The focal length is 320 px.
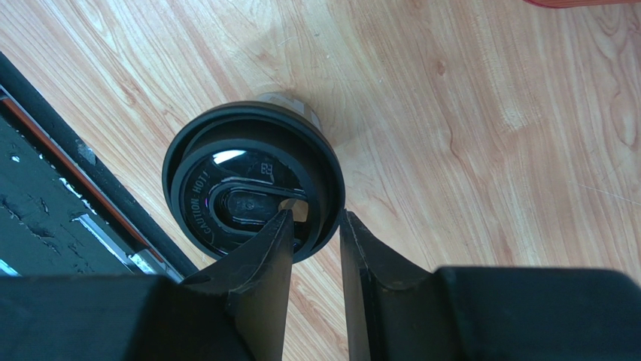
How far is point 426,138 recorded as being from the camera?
24.0cm

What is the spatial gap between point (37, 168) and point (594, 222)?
0.462 metres

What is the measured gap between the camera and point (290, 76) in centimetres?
22.5

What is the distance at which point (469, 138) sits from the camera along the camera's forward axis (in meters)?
0.239

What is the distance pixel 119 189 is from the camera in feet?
0.929

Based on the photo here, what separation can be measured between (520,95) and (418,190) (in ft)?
0.318

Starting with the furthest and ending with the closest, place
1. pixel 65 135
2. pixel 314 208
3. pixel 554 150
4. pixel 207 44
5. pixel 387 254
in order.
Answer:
pixel 65 135 → pixel 554 150 → pixel 207 44 → pixel 314 208 → pixel 387 254

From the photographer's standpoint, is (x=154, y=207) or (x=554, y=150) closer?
(x=554, y=150)

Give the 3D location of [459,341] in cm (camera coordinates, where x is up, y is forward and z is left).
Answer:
(-1.5, 3.0, -1.3)

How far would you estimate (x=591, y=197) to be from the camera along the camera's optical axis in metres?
0.255

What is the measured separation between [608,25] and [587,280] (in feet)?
0.831

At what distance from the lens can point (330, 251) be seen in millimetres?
290

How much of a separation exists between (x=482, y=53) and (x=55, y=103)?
30.9 centimetres

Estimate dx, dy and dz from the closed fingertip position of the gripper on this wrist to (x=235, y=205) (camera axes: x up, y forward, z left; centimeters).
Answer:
(0.5, 0.1, 3.7)

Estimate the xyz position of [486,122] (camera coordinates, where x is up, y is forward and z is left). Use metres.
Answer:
(0.041, 0.233, -0.123)

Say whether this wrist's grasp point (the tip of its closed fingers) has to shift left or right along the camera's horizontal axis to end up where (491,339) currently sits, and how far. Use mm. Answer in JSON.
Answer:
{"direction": "right", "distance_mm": 17}

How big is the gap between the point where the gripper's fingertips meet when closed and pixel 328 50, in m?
0.124

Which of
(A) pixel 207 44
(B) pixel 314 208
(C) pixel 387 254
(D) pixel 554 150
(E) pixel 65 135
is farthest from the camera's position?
(E) pixel 65 135

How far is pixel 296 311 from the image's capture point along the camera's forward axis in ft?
1.066

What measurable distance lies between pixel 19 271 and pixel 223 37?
301 mm

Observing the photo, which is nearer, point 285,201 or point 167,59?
point 285,201

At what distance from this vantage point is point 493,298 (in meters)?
0.032

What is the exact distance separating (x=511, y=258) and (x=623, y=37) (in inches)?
7.08

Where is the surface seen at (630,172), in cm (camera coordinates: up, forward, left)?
(0.4, 24.5, -23.8)

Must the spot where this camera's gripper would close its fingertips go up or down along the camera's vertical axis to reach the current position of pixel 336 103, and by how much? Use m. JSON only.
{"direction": "up", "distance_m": 0.071}

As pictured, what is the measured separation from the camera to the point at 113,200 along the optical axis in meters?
0.291

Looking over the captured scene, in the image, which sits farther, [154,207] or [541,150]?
[154,207]
